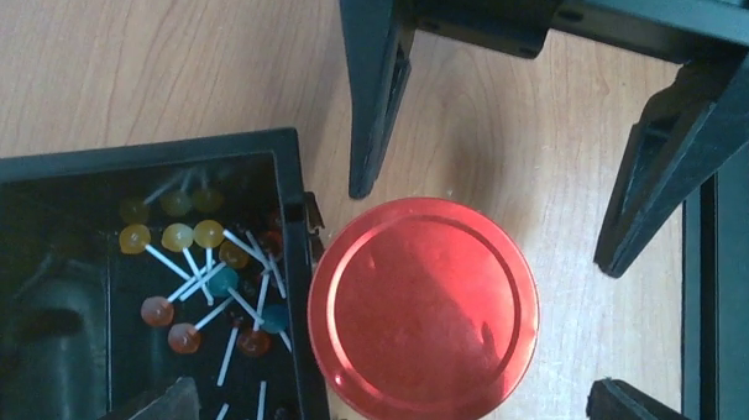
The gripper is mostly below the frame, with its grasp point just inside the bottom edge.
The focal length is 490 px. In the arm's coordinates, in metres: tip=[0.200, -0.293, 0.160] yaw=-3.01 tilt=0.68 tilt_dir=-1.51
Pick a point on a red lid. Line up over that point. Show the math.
Red lid: at (424, 302)
Where the gripper would land: (388, 399)
Gap right in the image ≈ 0.009 m
Gap up in the image ≈ 0.025 m
Image right, in the arm's axes = (cos(yaw), sin(yaw)) = (cos(-3.01), sin(-3.01)) = (-0.991, -0.131)
Image up, in the arm's axes = (-sin(yaw), cos(yaw)) = (0.131, -0.991)
Move = gap right × image right + gap up × image up = 0.009 × (-0.991, -0.131) + 0.025 × (0.131, -0.991) = (-0.006, -0.026) m
Target = tip + move = (0.200, -0.293) + (-0.006, -0.026) = (0.194, -0.319) m
Distance to move = √((-0.006)² + (-0.026)²) = 0.027 m
Lined up before moving (within 0.02 m)? 0.027 ≥ 0.02, so no
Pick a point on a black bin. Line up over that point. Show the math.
Black bin: at (80, 355)
Where the gripper would land: (388, 399)
Gap right in the image ≈ -0.140 m
Gap up in the image ≈ 0.011 m
Image right, in the arm's axes = (cos(yaw), sin(yaw)) = (cos(-3.01), sin(-3.01)) = (-0.991, -0.131)
Image up, in the arm's axes = (-sin(yaw), cos(yaw)) = (0.131, -0.991)
Move = gap right × image right + gap up × image up = -0.140 × (-0.991, -0.131) + 0.011 × (0.131, -0.991) = (0.140, 0.007) m
Target = tip + move = (0.200, -0.293) + (0.140, 0.007) = (0.340, -0.286) m
Distance to move = √(0.140² + 0.007²) = 0.140 m
Lined up before moving (within 0.02 m)? 0.140 ≥ 0.02, so no
